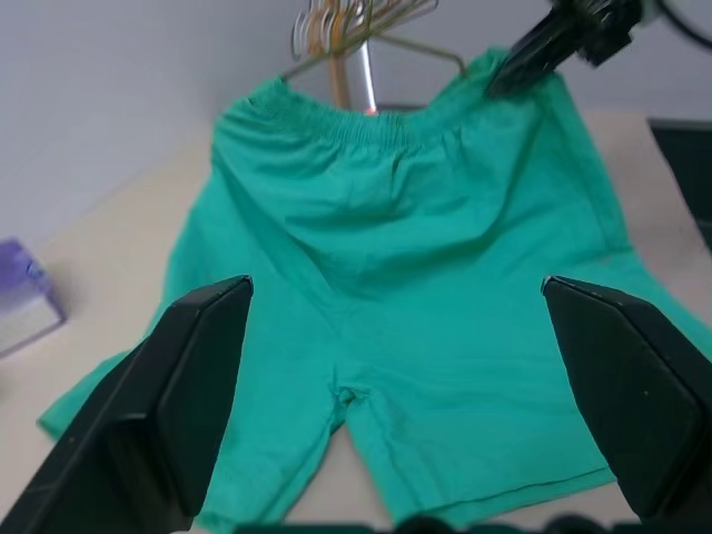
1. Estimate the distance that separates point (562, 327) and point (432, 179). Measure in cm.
That's roughly 26.6 centimeters.
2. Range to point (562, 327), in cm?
That's 9.7 centimeters.
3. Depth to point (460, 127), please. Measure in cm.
I'd estimate 34.5 centimeters.
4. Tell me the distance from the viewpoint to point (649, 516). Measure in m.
It's about 0.069 meters away.
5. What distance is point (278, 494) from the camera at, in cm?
Close to 24.7 centimeters.
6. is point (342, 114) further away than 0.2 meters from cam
yep
